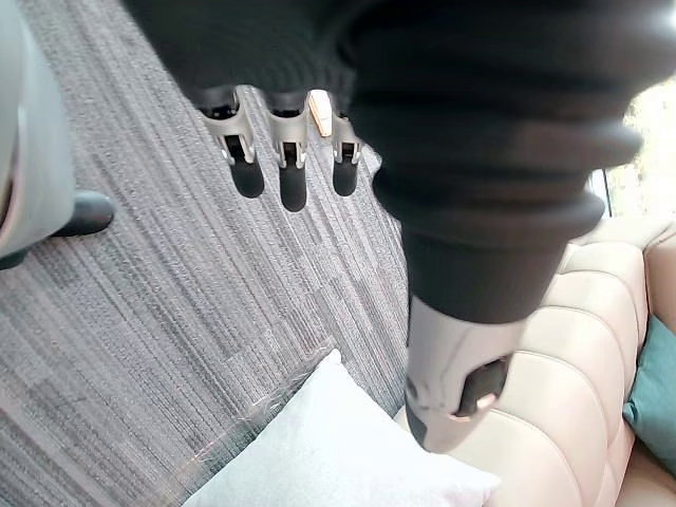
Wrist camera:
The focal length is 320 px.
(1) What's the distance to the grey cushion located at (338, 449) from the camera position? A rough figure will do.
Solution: 53 cm.
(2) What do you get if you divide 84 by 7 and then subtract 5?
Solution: You get 7, because 84 divided by 7 is 12, and 12 minus 5 is 7.
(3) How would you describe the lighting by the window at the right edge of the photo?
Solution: Very bright, overexposed daylight
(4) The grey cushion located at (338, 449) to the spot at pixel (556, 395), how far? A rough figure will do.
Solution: 46 cm.
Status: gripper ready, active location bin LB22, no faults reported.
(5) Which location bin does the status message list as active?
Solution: The active location bin is LB22.
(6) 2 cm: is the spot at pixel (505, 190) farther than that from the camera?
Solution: Yes.
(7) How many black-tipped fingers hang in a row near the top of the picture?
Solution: There are three black-tipped fingers in the row.
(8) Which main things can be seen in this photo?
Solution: A robotic gripper, a striped carpet, a padded sofa, a pale cushion and a teal cushion are in view.
